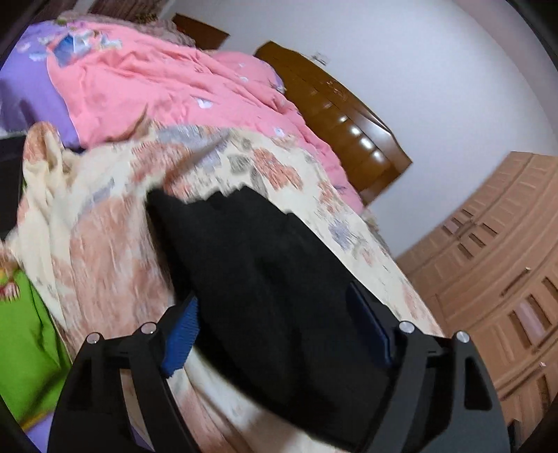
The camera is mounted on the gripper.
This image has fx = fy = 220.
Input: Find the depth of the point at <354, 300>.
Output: It's roughly 9 cm from the lens.
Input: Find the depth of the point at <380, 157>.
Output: It's roughly 155 cm from the lens.
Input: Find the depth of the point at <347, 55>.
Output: It's roughly 143 cm from the lens.
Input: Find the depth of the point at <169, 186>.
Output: It's roughly 16 cm from the lens.
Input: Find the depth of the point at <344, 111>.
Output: It's roughly 154 cm from the lens.
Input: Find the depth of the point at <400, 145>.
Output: It's roughly 155 cm from the lens.
